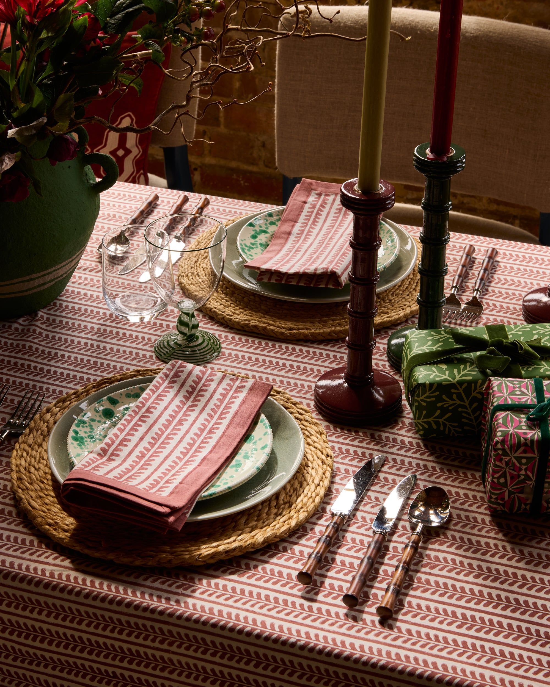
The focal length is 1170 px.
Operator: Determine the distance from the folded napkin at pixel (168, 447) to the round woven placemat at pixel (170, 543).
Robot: 0.13 m.
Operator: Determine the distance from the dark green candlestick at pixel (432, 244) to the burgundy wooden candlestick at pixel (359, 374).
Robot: 0.19 m.
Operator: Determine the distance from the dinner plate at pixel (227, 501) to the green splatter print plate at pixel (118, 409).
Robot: 0.21 m.
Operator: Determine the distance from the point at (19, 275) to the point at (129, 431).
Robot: 0.33 m.
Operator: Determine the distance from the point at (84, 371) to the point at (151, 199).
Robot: 0.48 m.
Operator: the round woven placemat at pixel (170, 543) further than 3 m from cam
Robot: No.
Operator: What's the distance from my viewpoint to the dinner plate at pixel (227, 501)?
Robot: 1.29 m.
